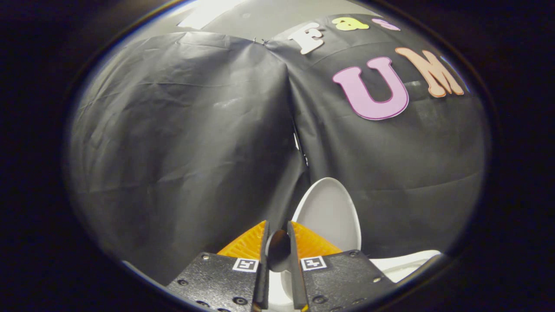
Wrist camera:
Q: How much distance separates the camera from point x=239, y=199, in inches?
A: The range from the camera to point x=239, y=199 is 13.6 inches.
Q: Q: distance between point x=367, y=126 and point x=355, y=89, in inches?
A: Measured point to point, point x=367, y=126 and point x=355, y=89 are 7.5 inches apart.
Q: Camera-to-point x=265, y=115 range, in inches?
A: The depth of point x=265, y=115 is 19.3 inches.
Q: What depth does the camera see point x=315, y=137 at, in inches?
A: Measured from the camera, point x=315, y=137 is 22.3 inches away.
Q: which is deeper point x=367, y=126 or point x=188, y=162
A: Measured from the camera, the farther of point x=367, y=126 and point x=188, y=162 is point x=367, y=126.
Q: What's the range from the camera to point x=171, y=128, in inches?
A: The estimated depth of point x=171, y=128 from the camera is 11.8 inches.
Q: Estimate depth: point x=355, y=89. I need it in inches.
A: Point x=355, y=89 lies at roughly 17.7 inches from the camera.
